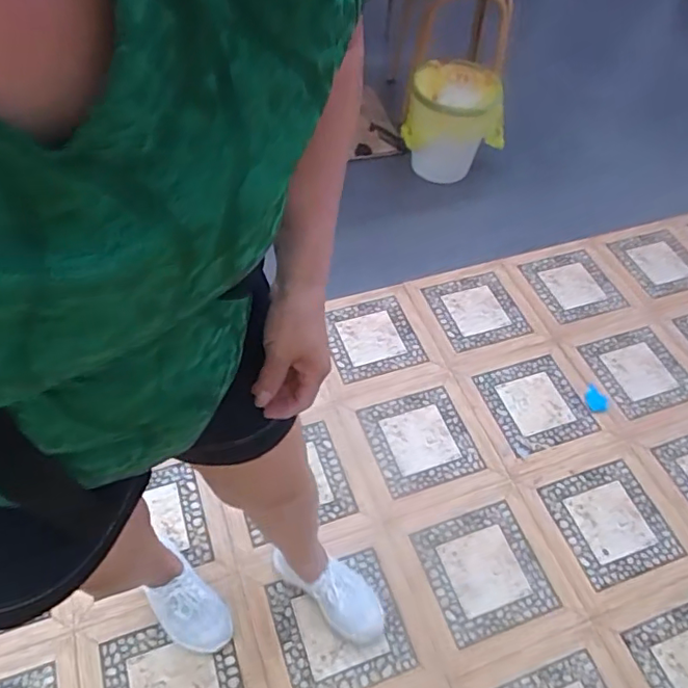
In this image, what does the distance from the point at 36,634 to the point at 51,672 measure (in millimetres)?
72

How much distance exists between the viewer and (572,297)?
1600 mm

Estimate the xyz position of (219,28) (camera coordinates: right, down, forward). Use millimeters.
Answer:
(-51, -129, 243)

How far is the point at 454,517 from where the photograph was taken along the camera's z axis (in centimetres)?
122.3

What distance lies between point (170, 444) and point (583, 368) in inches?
48.55

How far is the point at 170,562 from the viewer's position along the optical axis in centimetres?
104.5

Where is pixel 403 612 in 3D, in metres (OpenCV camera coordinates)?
(0.110, 0.495, 1.096)

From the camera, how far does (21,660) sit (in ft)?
3.347

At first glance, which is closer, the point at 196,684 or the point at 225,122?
the point at 225,122

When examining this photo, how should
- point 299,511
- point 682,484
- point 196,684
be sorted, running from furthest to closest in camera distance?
point 682,484 → point 196,684 → point 299,511

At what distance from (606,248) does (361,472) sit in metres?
1.036

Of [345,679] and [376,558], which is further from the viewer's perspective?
[376,558]

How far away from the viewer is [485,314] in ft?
5.040

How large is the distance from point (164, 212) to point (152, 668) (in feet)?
3.312

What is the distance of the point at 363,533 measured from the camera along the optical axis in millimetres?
1173

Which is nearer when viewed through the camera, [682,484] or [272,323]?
[272,323]

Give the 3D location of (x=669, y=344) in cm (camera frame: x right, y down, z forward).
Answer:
(82.7, 0.1, 150.9)

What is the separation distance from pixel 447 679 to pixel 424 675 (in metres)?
0.041

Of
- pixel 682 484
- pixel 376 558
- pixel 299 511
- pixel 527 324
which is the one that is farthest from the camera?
pixel 527 324

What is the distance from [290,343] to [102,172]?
292mm

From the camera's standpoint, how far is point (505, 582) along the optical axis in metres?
1.148

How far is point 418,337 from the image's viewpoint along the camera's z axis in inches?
58.11

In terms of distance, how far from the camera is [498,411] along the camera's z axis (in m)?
1.363
